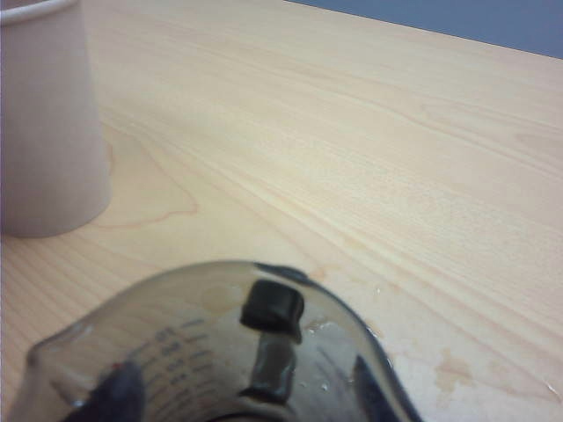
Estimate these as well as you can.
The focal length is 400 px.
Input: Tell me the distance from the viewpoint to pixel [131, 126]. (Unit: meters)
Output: 0.259 m or so.
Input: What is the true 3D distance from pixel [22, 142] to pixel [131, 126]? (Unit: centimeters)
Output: Around 11.6 cm, point to point.
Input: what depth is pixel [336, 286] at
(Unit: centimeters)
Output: Roughly 16.2 cm.
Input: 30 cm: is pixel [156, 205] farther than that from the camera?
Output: No.
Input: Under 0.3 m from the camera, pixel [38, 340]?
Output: Yes.
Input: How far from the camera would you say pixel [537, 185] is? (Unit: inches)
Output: Pixel [537, 185] sits about 8.7 in away.
